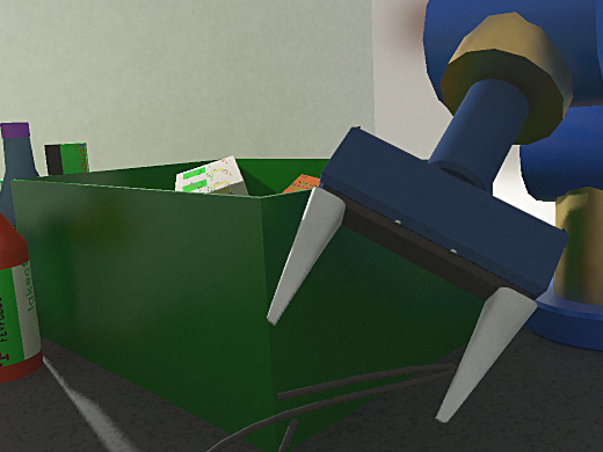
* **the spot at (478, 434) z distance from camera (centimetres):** 39.1
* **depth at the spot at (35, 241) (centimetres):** 60.3
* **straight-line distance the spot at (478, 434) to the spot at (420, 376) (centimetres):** 9.7
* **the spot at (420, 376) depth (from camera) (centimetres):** 48.5
